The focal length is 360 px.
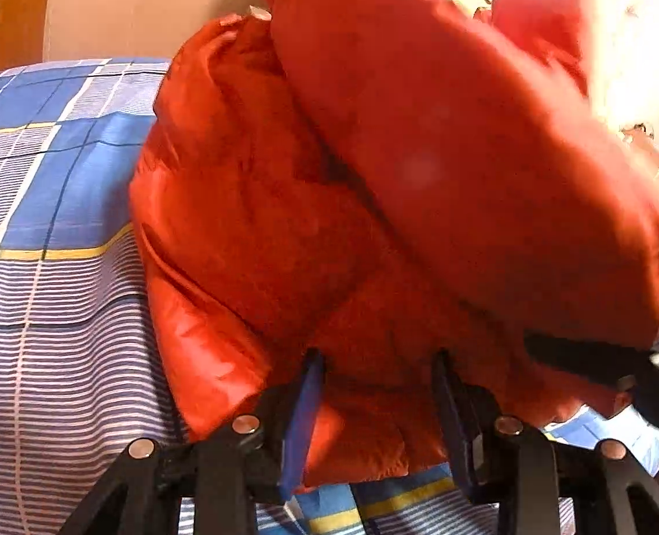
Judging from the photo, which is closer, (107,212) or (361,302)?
(361,302)

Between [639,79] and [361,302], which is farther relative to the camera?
[639,79]

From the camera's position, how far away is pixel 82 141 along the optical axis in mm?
211

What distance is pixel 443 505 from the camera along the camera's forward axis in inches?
5.08

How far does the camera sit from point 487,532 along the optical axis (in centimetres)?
12.2

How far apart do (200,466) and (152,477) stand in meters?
0.012

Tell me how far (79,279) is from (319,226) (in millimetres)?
133

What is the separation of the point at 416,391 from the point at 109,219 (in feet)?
0.601

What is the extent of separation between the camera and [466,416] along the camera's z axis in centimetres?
7.8

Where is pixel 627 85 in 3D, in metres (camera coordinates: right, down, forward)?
(1.793, -1.163, 1.416)

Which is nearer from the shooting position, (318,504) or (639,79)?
(318,504)

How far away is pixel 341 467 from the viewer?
0.103 m

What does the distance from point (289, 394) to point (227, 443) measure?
24mm

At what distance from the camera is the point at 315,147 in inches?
4.23

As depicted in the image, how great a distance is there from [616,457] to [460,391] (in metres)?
0.046

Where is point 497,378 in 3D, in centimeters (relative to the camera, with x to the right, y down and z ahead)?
(5.3, 3.6, 10.2)

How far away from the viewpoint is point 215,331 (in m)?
0.116

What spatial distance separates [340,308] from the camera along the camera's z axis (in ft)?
0.365

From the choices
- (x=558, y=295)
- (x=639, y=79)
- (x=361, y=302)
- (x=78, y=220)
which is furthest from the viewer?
(x=639, y=79)

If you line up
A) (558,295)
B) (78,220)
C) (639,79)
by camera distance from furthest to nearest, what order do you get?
1. (639,79)
2. (78,220)
3. (558,295)

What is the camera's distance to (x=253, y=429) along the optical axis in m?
0.077

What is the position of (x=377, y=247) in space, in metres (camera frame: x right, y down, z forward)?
(0.014, -0.006, 0.104)

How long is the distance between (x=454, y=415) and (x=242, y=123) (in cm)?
11.0
